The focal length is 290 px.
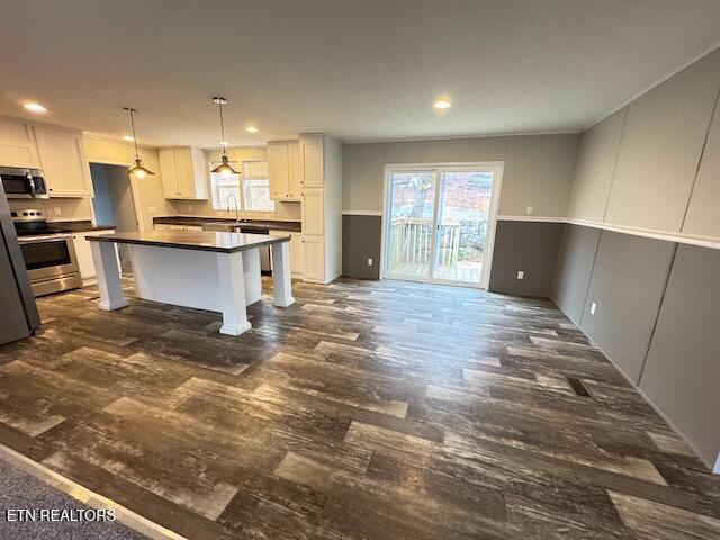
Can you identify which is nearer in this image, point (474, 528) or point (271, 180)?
point (474, 528)

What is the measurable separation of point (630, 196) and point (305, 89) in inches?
125

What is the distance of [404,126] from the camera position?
393cm

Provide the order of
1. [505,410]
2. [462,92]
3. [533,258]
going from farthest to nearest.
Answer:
1. [533,258]
2. [462,92]
3. [505,410]

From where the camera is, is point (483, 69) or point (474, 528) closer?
point (474, 528)

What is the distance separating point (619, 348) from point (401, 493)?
2.46 meters

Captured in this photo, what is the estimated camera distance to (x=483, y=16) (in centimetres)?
162

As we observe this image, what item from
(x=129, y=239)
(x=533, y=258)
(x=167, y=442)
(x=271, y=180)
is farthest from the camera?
(x=271, y=180)

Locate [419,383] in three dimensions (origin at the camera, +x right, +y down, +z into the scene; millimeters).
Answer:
(479, 916, 2320)

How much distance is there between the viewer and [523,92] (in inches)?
106

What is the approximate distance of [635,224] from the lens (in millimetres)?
2559

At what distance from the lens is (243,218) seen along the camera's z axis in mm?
6172

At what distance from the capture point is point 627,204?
106 inches

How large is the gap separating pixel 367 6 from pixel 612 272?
3.13m

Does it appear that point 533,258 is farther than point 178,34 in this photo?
Yes

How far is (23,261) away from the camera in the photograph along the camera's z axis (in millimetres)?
2816

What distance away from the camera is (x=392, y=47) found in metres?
1.95

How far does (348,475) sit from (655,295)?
8.57 feet

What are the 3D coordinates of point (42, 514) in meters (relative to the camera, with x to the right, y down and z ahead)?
(-1.39, 1.07, 1.25)

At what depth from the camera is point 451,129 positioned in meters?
4.05

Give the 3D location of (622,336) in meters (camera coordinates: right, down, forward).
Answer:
(2.35, 0.60, 2.56)

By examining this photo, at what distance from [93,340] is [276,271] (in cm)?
194

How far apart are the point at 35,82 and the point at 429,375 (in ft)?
14.5
